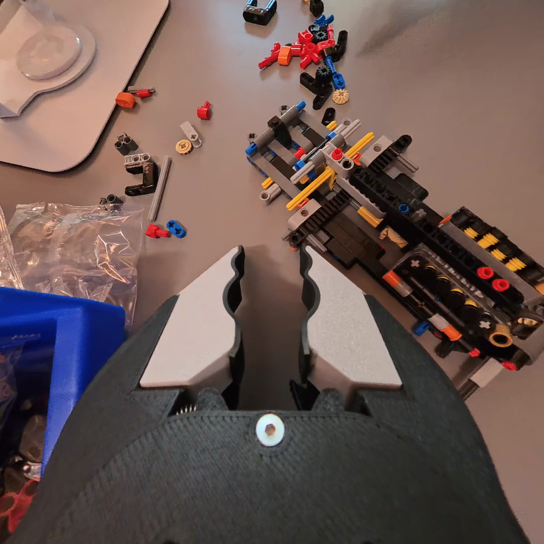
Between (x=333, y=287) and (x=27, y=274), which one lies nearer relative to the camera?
(x=333, y=287)

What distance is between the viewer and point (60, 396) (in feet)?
0.32

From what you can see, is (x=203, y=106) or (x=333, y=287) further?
(x=203, y=106)

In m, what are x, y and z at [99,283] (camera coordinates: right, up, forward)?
(-0.120, -0.008, 0.158)

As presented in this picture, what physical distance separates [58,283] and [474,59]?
1.175 ft

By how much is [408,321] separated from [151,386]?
0.459 feet

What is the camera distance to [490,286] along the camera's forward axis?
109 millimetres

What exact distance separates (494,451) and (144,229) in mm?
254

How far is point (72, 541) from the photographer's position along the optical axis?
3.6 cm

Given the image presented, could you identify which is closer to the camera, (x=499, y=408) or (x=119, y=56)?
(x=499, y=408)

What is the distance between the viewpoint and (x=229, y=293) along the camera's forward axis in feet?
0.32

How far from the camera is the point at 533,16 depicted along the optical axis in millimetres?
186

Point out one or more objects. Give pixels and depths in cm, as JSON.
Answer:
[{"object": "long black-and-grey beam model", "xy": [382, 212], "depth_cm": 12.9}]

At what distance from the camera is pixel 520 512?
113mm

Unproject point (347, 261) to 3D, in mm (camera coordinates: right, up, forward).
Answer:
(46, 7, 140)

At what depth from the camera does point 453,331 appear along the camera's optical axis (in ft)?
0.38

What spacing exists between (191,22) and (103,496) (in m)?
0.34

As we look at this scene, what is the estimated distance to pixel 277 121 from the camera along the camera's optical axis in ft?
0.52
